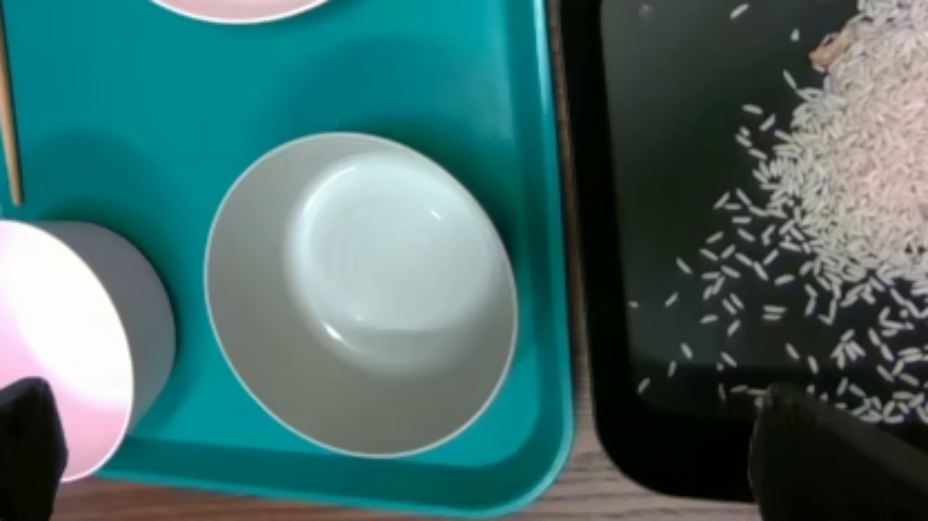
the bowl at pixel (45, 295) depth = 35.7 centimeters
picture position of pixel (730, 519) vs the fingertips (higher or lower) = lower
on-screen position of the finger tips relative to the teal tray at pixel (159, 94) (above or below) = below
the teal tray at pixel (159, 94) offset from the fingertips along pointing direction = 24.0 centimeters
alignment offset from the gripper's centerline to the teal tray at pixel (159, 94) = 11.4 centimeters to the left and 4.1 centimeters down
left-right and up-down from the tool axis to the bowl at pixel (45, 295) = 17.9 centimeters to the left and 14.0 centimeters down
